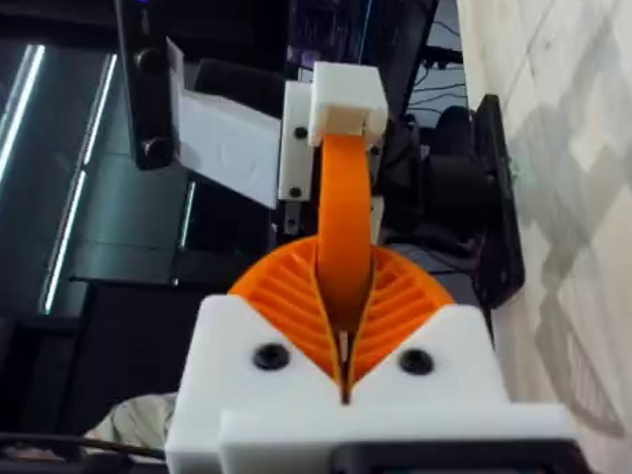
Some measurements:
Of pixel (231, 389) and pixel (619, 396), pixel (619, 396) is lower.
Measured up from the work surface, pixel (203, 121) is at two hundred fifty-one millimetres.
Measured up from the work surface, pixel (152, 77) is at two hundred eighty-eight millimetres.
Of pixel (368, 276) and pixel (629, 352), pixel (629, 352) is lower.
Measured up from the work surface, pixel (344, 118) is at one hundred sixty-six millimetres.
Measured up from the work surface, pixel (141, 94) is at two hundred ninety-five millimetres.
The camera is one hundred eighty-five millimetres above the work surface.
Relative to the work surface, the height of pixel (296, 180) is one hundred eighty-five millimetres.
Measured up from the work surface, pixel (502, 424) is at one hundred forty-five millimetres.
